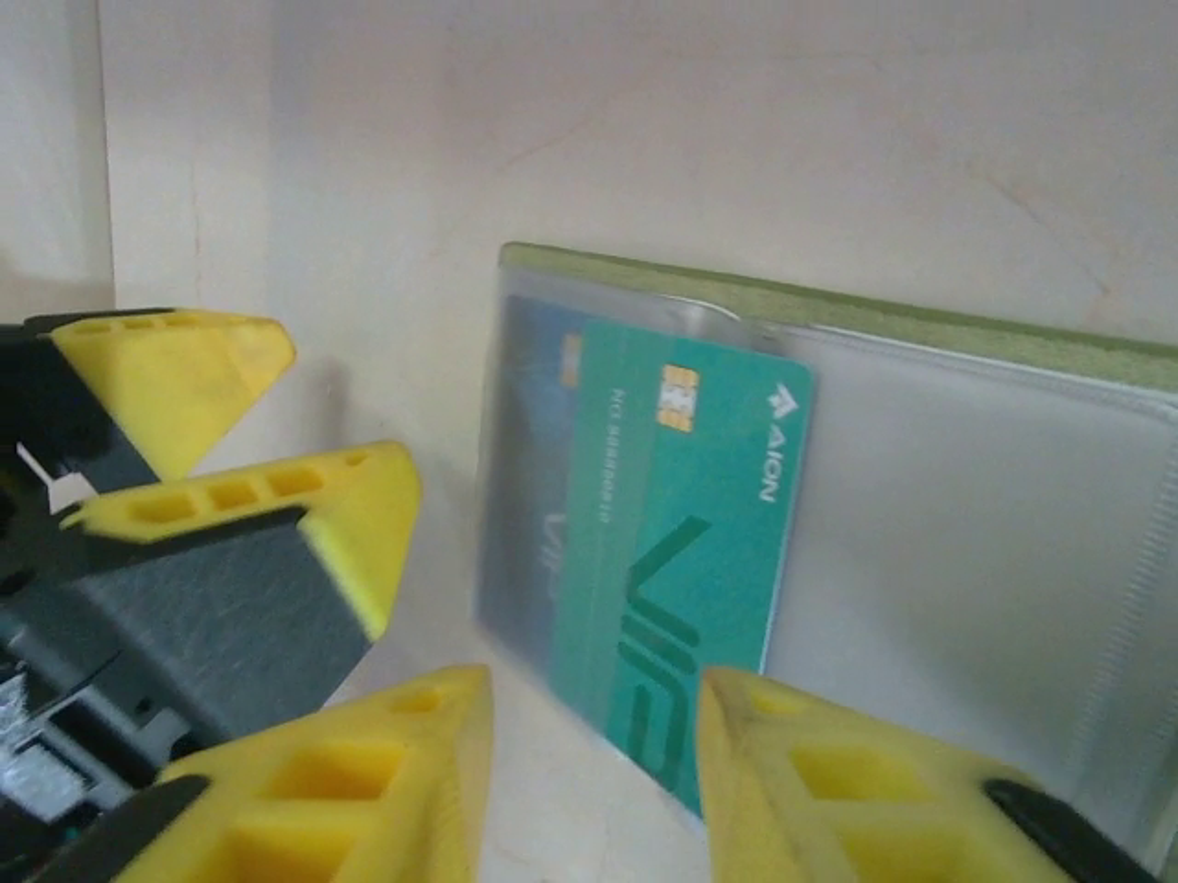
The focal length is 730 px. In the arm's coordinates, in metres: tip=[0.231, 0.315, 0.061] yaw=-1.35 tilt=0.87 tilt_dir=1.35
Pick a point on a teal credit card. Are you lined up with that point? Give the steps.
Teal credit card: pixel (681, 552)
Going straight down, the gripper lands at: (788, 612)
Gap right in the picture ≈ -0.023 m
Gap up in the picture ≈ 0.005 m
Picture right, in the arm's axes = (cos(yaw), sin(yaw)) = (cos(-1.35), sin(-1.35)) = (0.219, -0.976)
Picture up, in the arm's axes = (-sin(yaw), cos(yaw)) = (0.976, 0.219)
Move = gap right × picture right + gap up × picture up = -0.023 × (0.219, -0.976) + 0.005 × (0.976, 0.219) = (0.000, 0.024) m
Goal = tip + move = (0.231, 0.315) + (0.000, 0.024) = (0.231, 0.339) m
Distance to move = √(0.000² + 0.024²) = 0.024 m
Lined up (within 0.02 m)? 0.024 ≥ 0.02, so no
